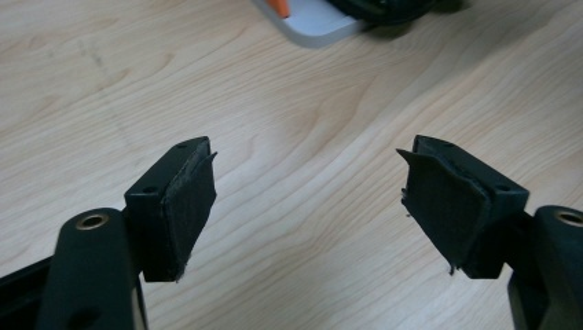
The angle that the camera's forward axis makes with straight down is 29 deg.
